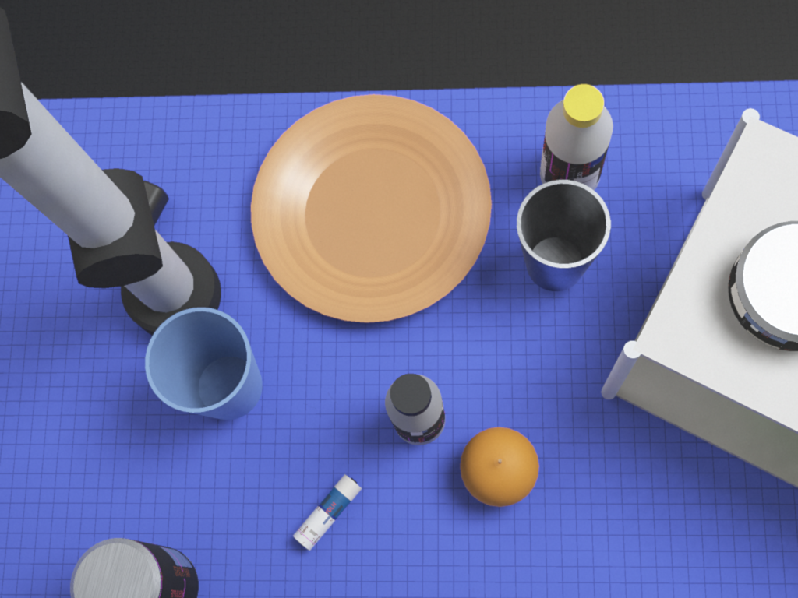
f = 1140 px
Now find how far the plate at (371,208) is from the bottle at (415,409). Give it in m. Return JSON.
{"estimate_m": 0.233}
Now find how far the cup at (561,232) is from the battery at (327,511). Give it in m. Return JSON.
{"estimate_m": 0.305}
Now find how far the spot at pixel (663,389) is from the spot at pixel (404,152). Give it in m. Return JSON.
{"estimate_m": 0.304}
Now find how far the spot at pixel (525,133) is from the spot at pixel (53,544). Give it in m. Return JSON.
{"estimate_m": 0.535}
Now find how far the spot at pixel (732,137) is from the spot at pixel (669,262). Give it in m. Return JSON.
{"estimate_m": 0.143}
